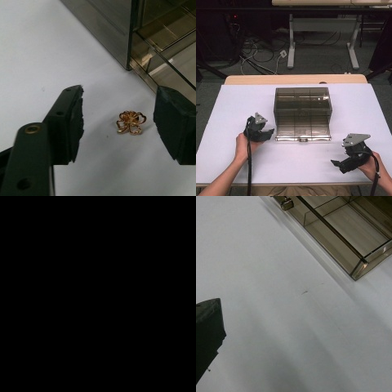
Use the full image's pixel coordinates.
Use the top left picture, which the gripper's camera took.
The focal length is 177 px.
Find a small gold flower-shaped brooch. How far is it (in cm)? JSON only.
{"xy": [131, 122], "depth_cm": 11.5}
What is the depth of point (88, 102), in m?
0.131
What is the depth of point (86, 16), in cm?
14.4
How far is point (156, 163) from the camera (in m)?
0.110
